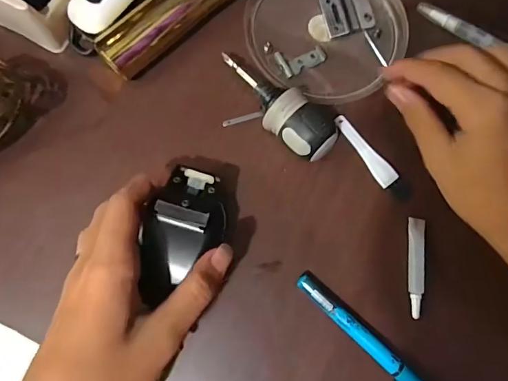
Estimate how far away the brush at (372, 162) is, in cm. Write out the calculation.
Opposite edges: (336, 117), (406, 200)
Real size across the view ≈ 8.4 cm
Size in pixels = √((406 − 336)² + (200 − 117)²) = 109 px
Focal length ≈ 410 px
Depth = focal length × real size / size in pixels = 410 × 8.4 / 109 = 31.6 cm
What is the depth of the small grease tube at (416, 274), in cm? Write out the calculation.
Opposite edges: (416, 218), (416, 319)
Real size across the view ≈ 7.2 cm
Size in pixels = 319 − 218 = 101 px
Depth = focal length × real size / size in pixels = 410 × 7.2 / 101 = 29.2 cm
